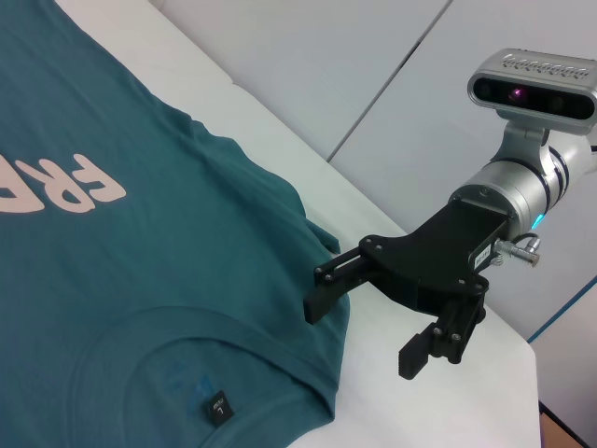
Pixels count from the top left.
Prompt: Tell me whether the point at (343,408) is closer to the camera than the point at (334,139).
Response: Yep

Prompt: how far away is the point at (109,331) from the camera in this shot
(Unit: cm) Digits only.
Response: 29.8

Prompt: Compute the norm of the vector from the point at (238,394) to the point at (298,292). (Unit: cm) Digits only.
Response: 15.3

Prompt: How far does the point at (298,292) lie from the point of view of this shot? (Unit: cm) Digits only.
Response: 46.3

Prompt: Is it the point at (228,57) or the point at (377,305) that's closer to the camera?
Response: point at (377,305)

Prompt: Find the depth of the point at (238,394). (Unit: cm) Digits only.
Response: 32.0

Prompt: Using depth, how far is the point at (334,139) from the point at (228,57)? (Unit: cm) Digits only.
Response: 22.2

Prompt: Please estimate how far the point at (343,408) lies from the point at (377,305). (Unit: cm) Digits only.
Response: 18.2

